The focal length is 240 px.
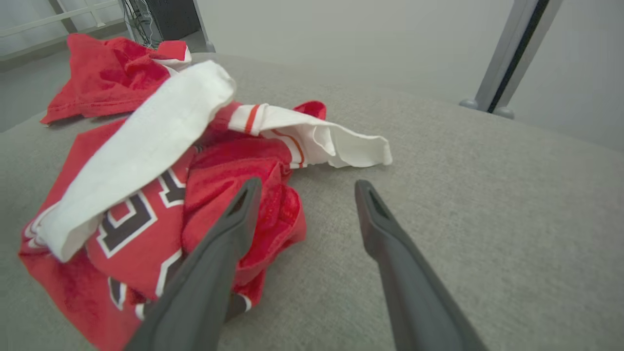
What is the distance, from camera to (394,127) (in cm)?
24.4

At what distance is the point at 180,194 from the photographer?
114mm

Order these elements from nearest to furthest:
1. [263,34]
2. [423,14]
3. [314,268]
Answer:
[314,268] < [423,14] < [263,34]

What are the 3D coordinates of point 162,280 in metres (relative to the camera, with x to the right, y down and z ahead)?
(-0.062, 0.045, 0.098)

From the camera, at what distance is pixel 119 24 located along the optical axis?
232.1cm

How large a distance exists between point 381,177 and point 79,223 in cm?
18.4

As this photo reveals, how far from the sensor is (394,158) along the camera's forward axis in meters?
0.21

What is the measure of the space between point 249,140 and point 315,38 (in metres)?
0.62

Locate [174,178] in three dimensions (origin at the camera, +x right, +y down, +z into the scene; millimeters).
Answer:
(-67, 3, 116)

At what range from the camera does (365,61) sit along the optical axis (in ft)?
1.98

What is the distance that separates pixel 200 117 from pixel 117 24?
328.0cm

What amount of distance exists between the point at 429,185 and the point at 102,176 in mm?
206

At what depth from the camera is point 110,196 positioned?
0.11 metres

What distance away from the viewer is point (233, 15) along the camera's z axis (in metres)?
0.79

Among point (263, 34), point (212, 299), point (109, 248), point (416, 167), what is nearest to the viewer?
point (212, 299)

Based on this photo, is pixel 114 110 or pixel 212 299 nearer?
pixel 212 299

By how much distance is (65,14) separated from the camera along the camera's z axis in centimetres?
208.1

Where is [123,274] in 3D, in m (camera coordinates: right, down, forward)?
(-0.080, 0.043, 0.098)

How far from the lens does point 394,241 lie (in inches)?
2.96

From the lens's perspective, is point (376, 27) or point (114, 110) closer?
point (114, 110)

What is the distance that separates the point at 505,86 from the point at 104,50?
0.69 m

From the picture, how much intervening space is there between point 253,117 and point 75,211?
96 mm
